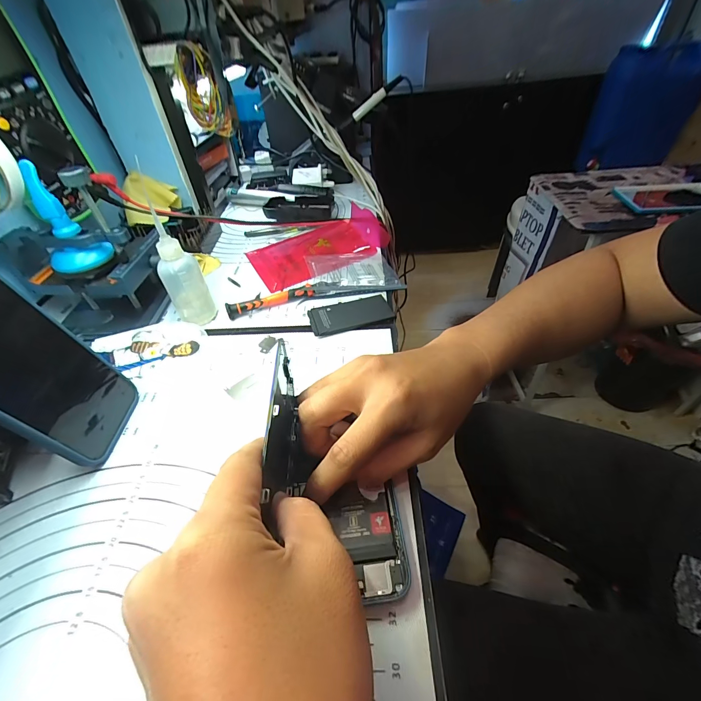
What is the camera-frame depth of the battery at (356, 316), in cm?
35.6
